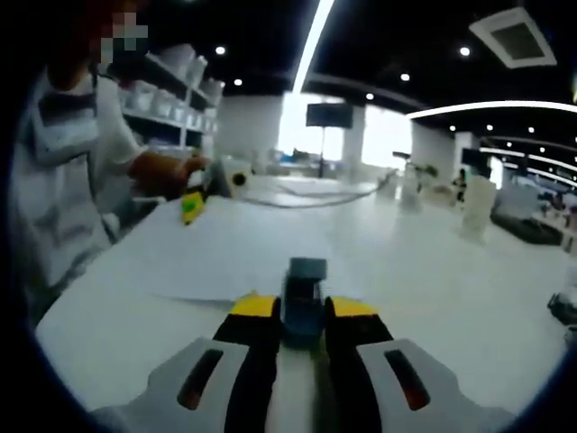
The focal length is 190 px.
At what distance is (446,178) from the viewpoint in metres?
4.670

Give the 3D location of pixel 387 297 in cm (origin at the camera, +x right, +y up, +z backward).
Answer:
(7.7, -7.7, -14.6)

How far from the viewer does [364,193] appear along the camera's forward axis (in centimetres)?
67.0

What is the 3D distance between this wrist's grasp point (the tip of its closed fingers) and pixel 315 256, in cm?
8.7

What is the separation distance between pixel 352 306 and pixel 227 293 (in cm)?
10.1

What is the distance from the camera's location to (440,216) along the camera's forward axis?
17.87 inches

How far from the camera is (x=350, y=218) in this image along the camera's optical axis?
0.368 metres

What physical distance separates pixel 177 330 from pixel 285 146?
180.65 inches

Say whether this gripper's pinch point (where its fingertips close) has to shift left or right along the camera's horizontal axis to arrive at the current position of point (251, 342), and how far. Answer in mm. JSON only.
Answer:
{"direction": "left", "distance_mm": 32}

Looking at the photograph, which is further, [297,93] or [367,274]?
[297,93]

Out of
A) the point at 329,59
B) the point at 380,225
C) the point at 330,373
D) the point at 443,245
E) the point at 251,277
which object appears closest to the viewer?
the point at 330,373

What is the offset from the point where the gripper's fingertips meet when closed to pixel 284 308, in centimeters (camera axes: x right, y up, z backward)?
(-2.0, -0.1, 2.7)

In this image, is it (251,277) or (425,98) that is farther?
(425,98)

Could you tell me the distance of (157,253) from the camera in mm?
174

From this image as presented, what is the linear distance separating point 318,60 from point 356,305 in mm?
4265

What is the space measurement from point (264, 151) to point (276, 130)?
578 mm

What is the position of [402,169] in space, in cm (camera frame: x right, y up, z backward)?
(36.8, 14.9, -61.0)

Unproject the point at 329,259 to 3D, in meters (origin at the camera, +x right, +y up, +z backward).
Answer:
(0.033, -0.055, -0.211)

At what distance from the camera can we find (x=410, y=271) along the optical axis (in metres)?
0.184

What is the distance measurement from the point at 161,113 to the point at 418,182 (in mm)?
2187

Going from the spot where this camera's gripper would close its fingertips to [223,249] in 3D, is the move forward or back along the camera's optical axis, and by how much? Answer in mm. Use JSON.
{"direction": "forward", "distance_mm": 84}

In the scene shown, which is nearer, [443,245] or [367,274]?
[367,274]

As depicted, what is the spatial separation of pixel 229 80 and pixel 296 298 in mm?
5183

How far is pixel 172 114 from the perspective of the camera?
1.631m

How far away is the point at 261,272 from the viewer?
17.4cm

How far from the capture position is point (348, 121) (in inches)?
81.35

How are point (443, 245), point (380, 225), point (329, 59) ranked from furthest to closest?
point (329, 59) > point (380, 225) > point (443, 245)
